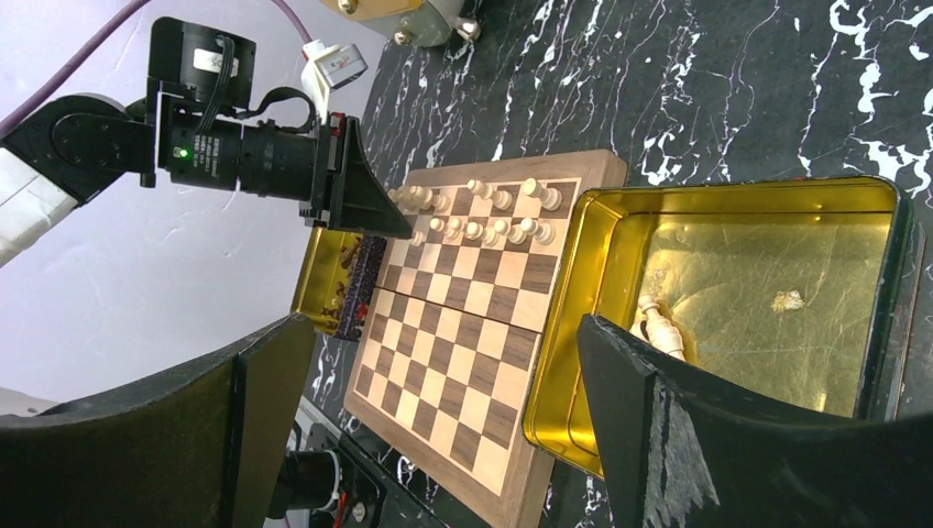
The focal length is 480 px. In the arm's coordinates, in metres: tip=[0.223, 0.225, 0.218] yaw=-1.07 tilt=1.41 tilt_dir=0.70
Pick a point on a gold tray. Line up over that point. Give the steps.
Gold tray: pixel (724, 248)
Where the gripper would land: (722, 396)
Offset right in the image ≈ 0.022 m
Offset up in the image ≈ 0.085 m
Image right, in the arm's axes = (cos(yaw), sin(yaw)) = (cos(-1.07), sin(-1.07)) = (0.480, -0.877)
Image up, in the arm's axes = (-sin(yaw), cos(yaw)) = (0.877, 0.480)
Move = offset right · image right + offset up · image up = 0.022 · (0.480, -0.877) + 0.085 · (0.877, 0.480) = (0.085, 0.022) m
Target = tip + move = (0.223, 0.225) + (0.085, 0.022) = (0.308, 0.247) m
Distance to move = √(0.085² + 0.022²) = 0.088 m
Lined up before moving (within 0.02 m)? 0.088 ≥ 0.02, so no
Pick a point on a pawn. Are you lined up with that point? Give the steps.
Pawn: pixel (536, 228)
Where the gripper would land: (722, 396)
Offset right in the image ≈ -0.086 m
Offset up in the image ≈ 0.132 m
Image right, in the arm's axes = (cos(yaw), sin(yaw)) = (cos(-1.07), sin(-1.07)) = (0.480, -0.877)
Image up, in the arm's axes = (-sin(yaw), cos(yaw)) = (0.877, 0.480)
Move = offset right · image right + offset up · image up = -0.086 · (0.480, -0.877) + 0.132 · (0.877, 0.480) = (0.074, 0.139) m
Target = tip + move = (0.223, 0.225) + (0.074, 0.139) = (0.297, 0.364) m
Distance to move = √(0.074² + 0.139²) = 0.157 m
Lined up (within 0.02 m)? 0.157 ≥ 0.02, so no
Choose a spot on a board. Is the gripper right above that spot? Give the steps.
Board: pixel (461, 297)
Where the gripper would land: (722, 396)
Offset right in the image ≈ -0.194 m
Offset up in the image ≈ 0.116 m
Image right, in the arm's axes = (cos(yaw), sin(yaw)) = (cos(-1.07), sin(-1.07)) = (0.480, -0.877)
Image up, in the arm's axes = (-sin(yaw), cos(yaw)) = (0.877, 0.480)
Move = offset right · image right + offset up · image up = -0.194 · (0.480, -0.877) + 0.116 · (0.877, 0.480) = (0.009, 0.226) m
Target = tip + move = (0.223, 0.225) + (0.009, 0.226) = (0.232, 0.451) m
Distance to move = √(0.009² + 0.226²) = 0.226 m
Lined up (within 0.02 m)? 0.226 ≥ 0.02, so no
